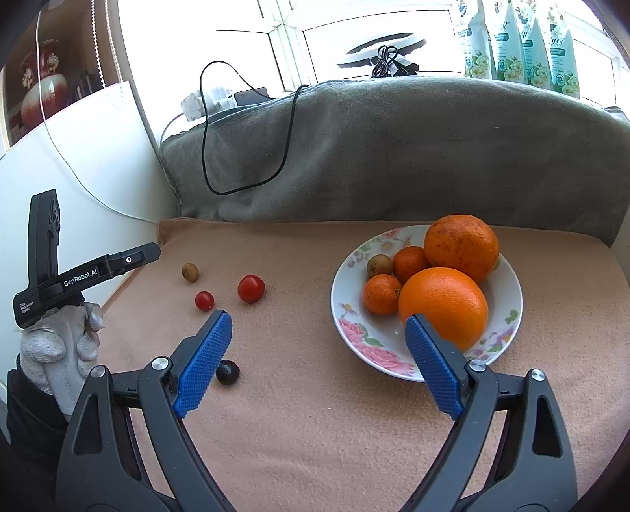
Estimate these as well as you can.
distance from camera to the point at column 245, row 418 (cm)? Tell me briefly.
The point at column 245, row 418 lies at roughly 16.3 centimeters from the camera.
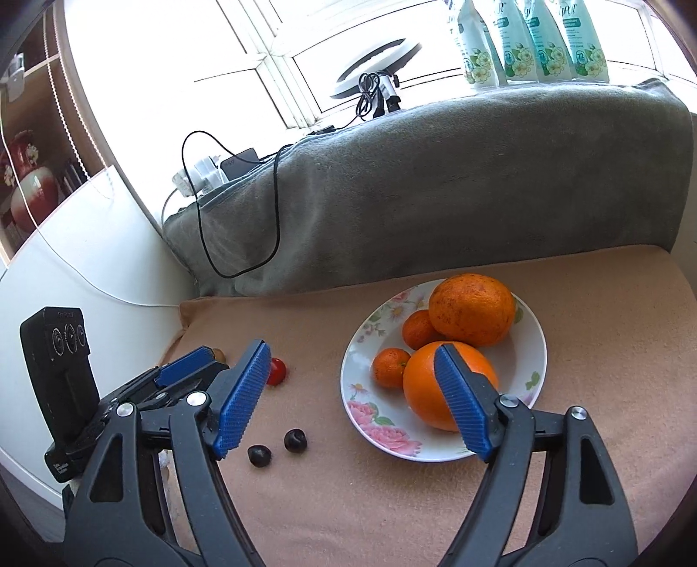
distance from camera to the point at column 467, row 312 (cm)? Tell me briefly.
The point at column 467, row 312 lies at roughly 17.4 centimeters from the camera.
